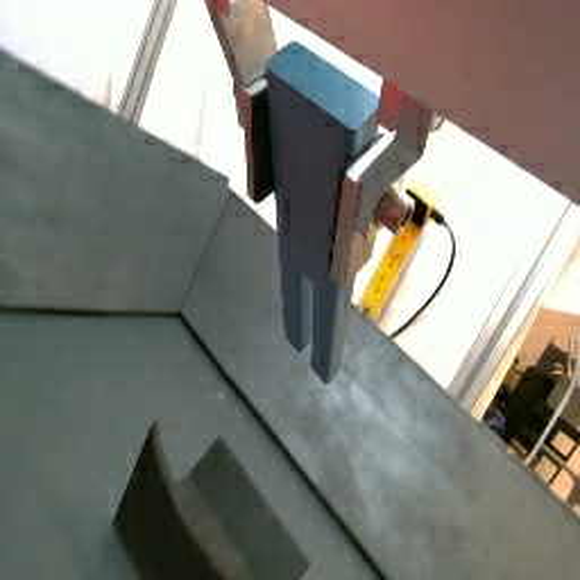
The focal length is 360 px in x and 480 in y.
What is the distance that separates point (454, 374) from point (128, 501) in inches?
19.52

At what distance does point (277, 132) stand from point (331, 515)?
1.261ft

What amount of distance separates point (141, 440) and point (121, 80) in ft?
2.931

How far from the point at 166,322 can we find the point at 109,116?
0.225m

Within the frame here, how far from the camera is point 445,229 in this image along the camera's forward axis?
0.597 m

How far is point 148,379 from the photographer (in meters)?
0.410

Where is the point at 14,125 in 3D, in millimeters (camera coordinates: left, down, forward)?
(283, -132, 371)

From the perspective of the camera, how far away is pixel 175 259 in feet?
1.806

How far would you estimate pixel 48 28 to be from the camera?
0.828 m

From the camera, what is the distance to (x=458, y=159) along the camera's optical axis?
59.3cm

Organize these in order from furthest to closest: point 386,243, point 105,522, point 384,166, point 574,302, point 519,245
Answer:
point 386,243 → point 519,245 → point 574,302 → point 105,522 → point 384,166

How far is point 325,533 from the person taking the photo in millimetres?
394

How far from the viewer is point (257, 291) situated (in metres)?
0.568

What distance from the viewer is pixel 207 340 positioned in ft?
1.723

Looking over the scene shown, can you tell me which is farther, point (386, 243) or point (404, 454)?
point (386, 243)

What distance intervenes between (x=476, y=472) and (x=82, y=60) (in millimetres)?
1078

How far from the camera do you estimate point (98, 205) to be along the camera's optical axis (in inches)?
17.50

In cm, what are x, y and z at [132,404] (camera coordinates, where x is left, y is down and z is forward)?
(15.6, 8.7, 36.7)

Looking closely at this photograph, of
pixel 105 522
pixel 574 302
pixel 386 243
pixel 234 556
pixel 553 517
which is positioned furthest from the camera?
pixel 386 243

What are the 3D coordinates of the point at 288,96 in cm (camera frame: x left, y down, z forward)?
(-0.2, -4.9, 11.9)

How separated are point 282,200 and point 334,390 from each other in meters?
0.366

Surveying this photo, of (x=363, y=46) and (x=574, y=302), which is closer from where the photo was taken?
(x=363, y=46)

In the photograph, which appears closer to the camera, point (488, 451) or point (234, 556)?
point (234, 556)
